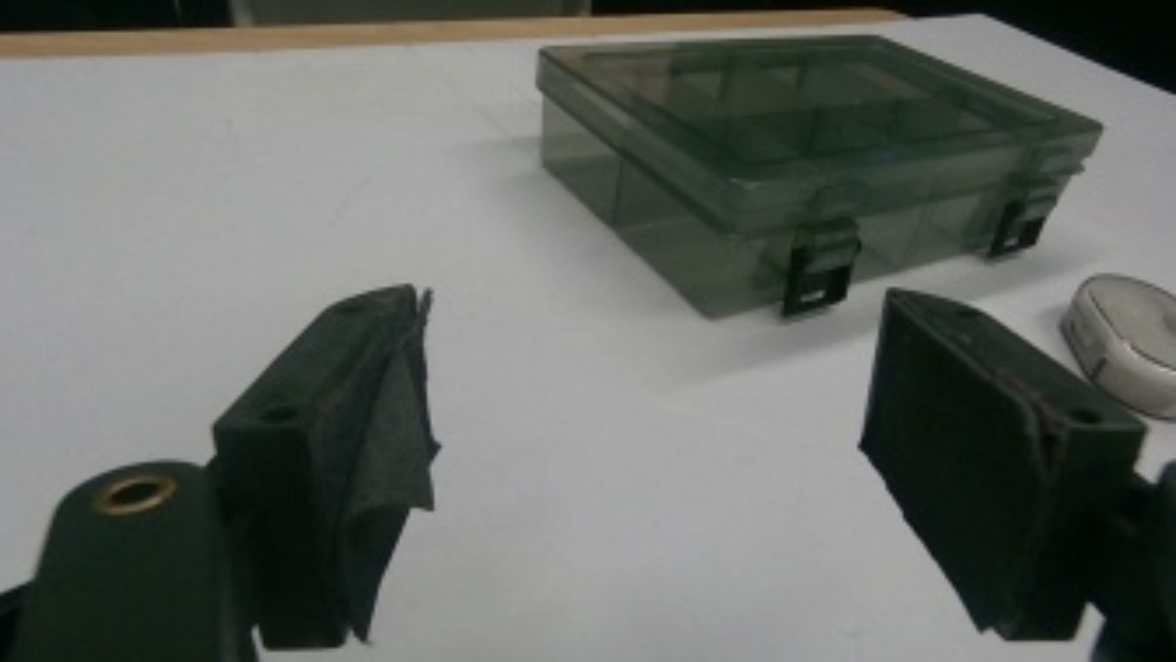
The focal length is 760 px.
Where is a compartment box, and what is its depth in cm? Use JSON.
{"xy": [817, 166], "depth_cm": 24.1}
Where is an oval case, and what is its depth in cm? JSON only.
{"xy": [1149, 345], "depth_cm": 24.9}
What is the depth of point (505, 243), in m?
0.277
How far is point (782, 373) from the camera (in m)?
0.240
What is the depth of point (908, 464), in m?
0.101
